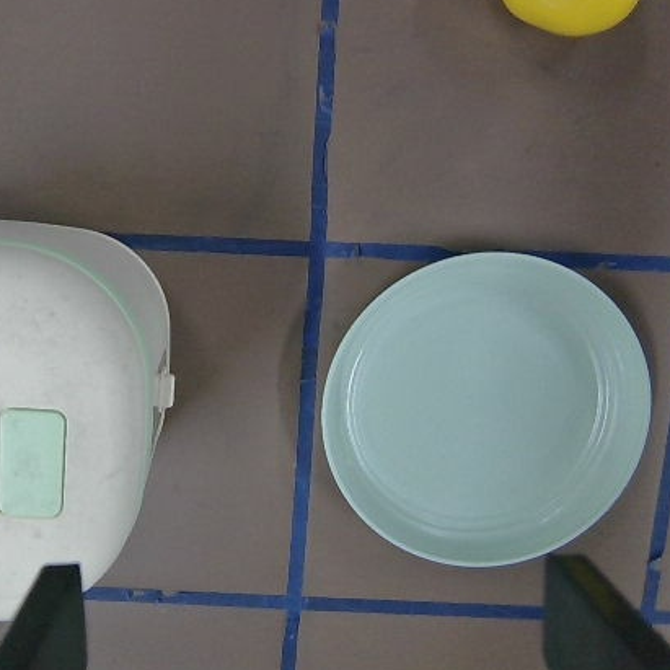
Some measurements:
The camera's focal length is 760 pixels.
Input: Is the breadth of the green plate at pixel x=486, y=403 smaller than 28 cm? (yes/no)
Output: Yes
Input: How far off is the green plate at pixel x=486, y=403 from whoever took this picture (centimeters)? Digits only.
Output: 48.3
